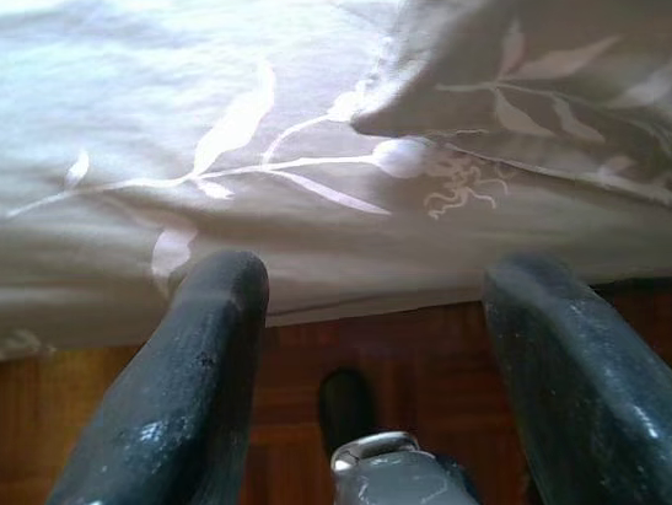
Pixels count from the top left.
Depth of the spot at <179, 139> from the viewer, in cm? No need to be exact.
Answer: Approx. 24 centimeters
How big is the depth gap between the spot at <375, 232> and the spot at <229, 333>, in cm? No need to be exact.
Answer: Approx. 17 centimeters
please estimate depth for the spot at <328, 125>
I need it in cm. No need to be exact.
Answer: Approx. 24 centimeters
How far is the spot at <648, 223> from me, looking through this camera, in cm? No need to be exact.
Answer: Approx. 24 centimeters
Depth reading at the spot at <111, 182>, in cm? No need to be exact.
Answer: Approx. 24 centimeters
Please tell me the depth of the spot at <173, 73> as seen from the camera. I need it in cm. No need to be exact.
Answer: Approx. 24 centimeters
